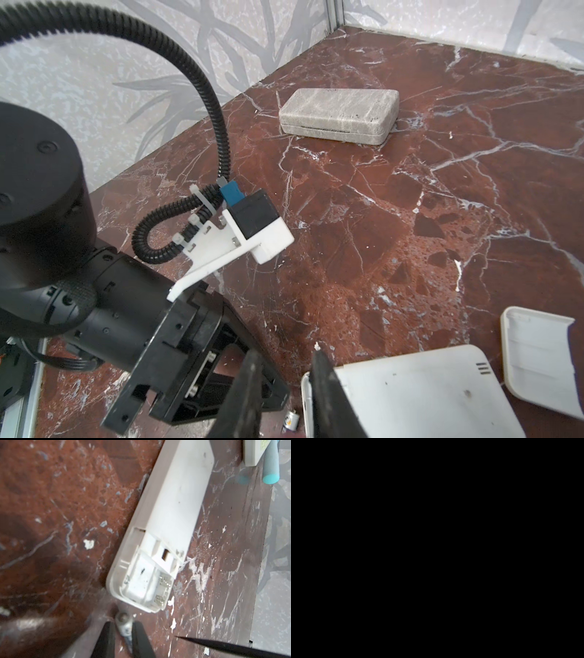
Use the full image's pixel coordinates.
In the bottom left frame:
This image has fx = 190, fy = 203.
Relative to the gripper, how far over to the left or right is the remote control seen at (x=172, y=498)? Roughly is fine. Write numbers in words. Right three centimetres
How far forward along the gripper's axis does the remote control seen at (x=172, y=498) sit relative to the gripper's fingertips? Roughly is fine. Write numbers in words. Five centimetres
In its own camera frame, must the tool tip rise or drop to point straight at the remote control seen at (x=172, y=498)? Up
